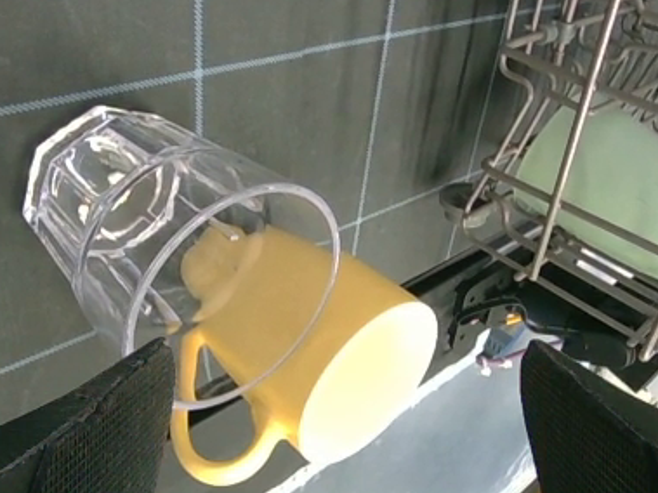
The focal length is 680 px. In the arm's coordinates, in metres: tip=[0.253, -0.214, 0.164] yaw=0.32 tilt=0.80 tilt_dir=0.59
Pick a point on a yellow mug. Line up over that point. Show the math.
Yellow mug: pixel (356, 368)
Going straight down, the gripper lands at: (172, 223)
Gap right in the image ≈ 0.057 m
Gap up in the image ≈ -0.092 m
Image right, in the arm's axes = (cos(yaw), sin(yaw)) = (cos(0.32), sin(0.32)) = (0.949, 0.315)
Image up, in the arm's axes = (-sin(yaw), cos(yaw)) = (-0.315, 0.949)
Move = gap right · image right + gap up · image up = 0.057 · (0.949, 0.315) + (-0.092) · (-0.315, 0.949) = (0.083, -0.069) m
New position = tip + move = (0.253, -0.214) + (0.083, -0.069) = (0.336, -0.283) m
Length of the move = √(0.083² + (-0.069)²) = 0.108 m
Already lined up (within 0.02 m)? 0.108 ≥ 0.02, so no
